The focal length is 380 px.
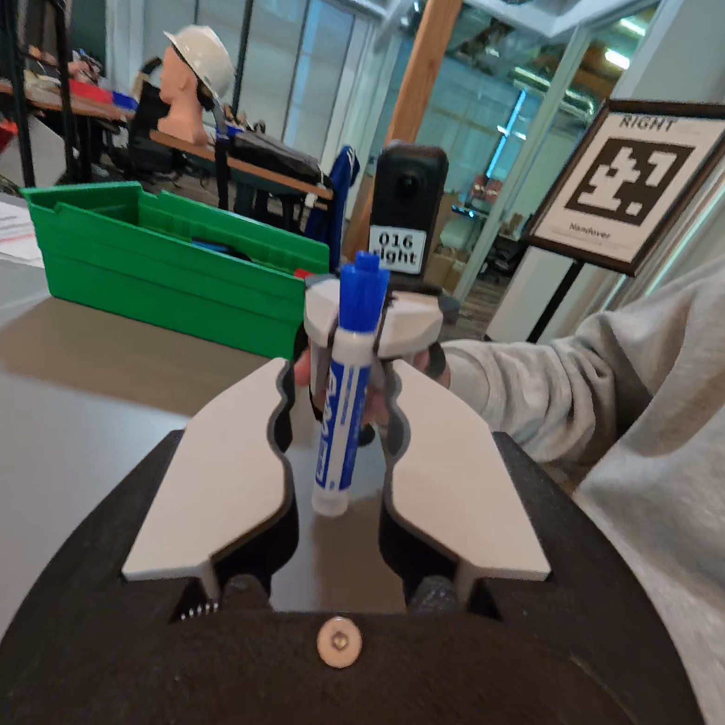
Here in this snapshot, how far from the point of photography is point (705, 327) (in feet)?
0.940

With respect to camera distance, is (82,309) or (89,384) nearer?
(89,384)

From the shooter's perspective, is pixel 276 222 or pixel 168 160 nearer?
pixel 276 222

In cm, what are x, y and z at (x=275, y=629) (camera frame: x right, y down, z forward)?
(-1.2, 3.7, 4.8)

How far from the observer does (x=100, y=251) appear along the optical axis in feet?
1.191

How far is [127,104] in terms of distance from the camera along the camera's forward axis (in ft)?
13.199

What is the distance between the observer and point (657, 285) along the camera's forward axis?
101.93 inches

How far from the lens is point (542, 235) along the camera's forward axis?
33.56 inches

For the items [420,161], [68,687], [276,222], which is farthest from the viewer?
[276,222]

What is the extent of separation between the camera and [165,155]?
316.9 centimetres

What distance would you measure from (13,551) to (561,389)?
0.420 meters

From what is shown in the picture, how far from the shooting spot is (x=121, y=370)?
324 millimetres

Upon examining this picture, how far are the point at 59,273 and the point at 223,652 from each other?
0.459 m

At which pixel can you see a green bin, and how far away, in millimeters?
[170, 259], 366 millimeters

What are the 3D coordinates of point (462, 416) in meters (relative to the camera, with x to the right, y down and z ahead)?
(0.025, 0.014, 0.097)

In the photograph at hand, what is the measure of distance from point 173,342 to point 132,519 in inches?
14.27

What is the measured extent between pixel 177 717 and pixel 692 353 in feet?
1.197

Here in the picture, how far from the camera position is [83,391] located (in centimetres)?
28.5
